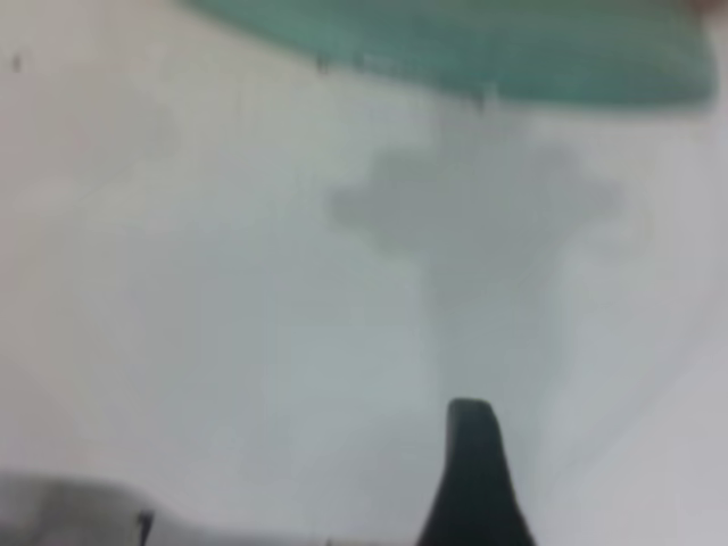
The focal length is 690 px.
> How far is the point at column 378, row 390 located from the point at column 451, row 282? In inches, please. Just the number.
3.1
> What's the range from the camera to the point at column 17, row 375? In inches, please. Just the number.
16.0
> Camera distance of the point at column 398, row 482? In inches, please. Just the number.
17.0
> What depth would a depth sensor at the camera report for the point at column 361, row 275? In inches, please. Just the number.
15.6
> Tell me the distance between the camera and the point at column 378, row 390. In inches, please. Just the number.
16.4
